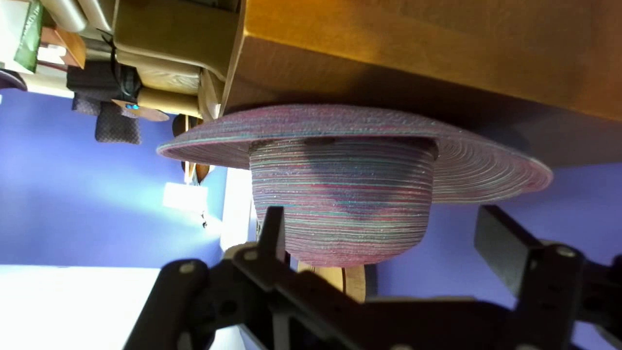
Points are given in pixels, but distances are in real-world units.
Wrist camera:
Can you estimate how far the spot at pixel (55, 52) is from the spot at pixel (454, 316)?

Best guess: 136.1 in.

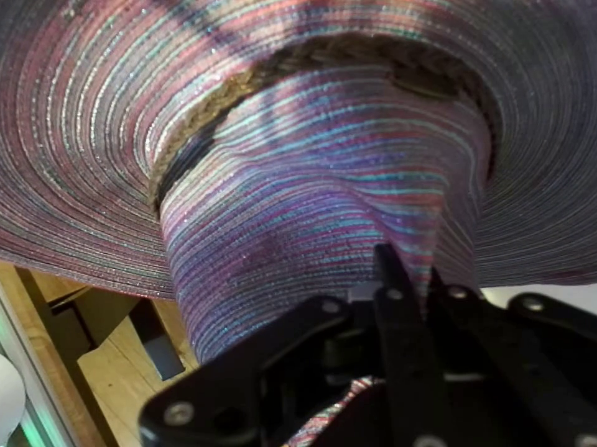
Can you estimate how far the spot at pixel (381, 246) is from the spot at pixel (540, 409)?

Best guess: 3.5 in.

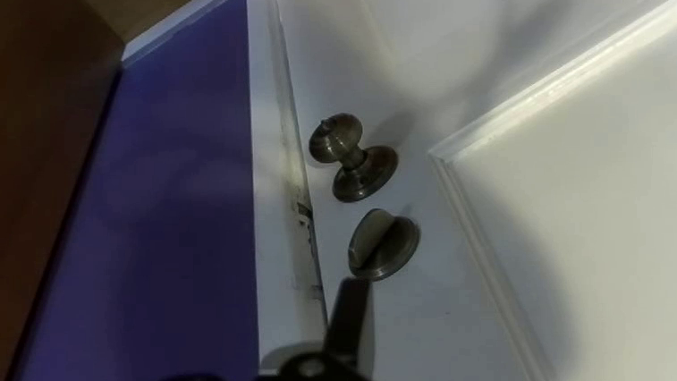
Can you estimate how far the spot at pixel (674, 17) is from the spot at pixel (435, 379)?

Best guess: 14.5 in.

